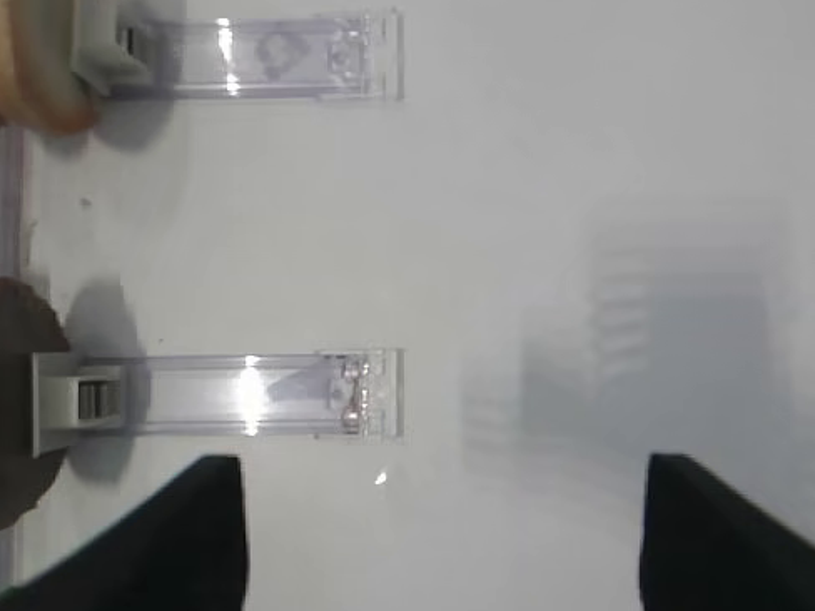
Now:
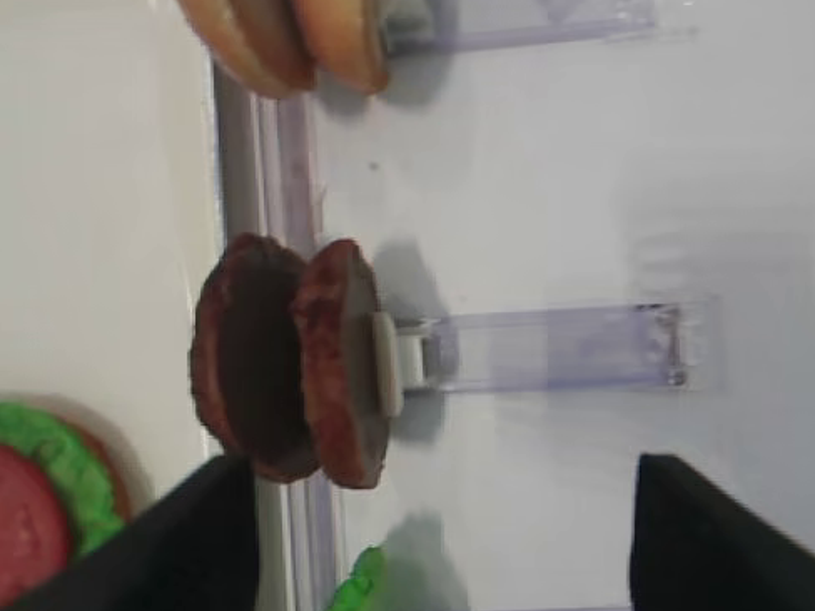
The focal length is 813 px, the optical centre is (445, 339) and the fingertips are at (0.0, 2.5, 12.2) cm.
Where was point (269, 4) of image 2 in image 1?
out of view
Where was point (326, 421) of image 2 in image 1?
out of view
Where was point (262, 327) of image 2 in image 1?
out of view
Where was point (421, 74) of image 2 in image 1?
[139, 118]
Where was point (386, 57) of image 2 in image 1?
[95, 99]
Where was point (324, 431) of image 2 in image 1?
out of view
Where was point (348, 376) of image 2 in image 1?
out of view
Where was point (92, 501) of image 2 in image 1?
out of view
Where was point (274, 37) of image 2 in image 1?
out of view
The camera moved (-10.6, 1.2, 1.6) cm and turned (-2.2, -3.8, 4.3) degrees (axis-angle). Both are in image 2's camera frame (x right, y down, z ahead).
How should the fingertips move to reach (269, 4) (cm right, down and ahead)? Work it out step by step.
Match in image 1: out of view, so can't triangulate
Depth by eye ≈ 27.1 cm
Right of the camera = (x - centre x) · depth / focal length = (269 - 445) · 27.1 / 813 = -5.9 cm
Down from the camera = (y - centre y) · depth / focal length = (4 - 339) · 27.1 / 813 = -11.2 cm
From the fingertips = (right, down, depth) - fingertips = (-5.9, -11.2, 27.1) - (0.0, 2.5, 12.2) = (-5.9, -13.7, 14.9) cm
Between the fingers? no
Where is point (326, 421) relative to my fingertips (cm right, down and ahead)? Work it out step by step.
Match in image 1: out of view, so can't triangulate
Depth by eye ≈ 25.5 cm
Right of the camera = (x - centre x) · depth / focal length = (326 - 445) · 25.5 / 813 = -3.7 cm
Down from the camera = (y - centre y) · depth / focal length = (421 - 339) · 25.5 / 813 = 2.6 cm
From the fingertips = (right, down, depth) - fingertips = (-3.7, 2.6, 25.5) - (0.0, 2.5, 12.2) = (-3.7, 0.1, 13.3) cm
Between the fingers? no
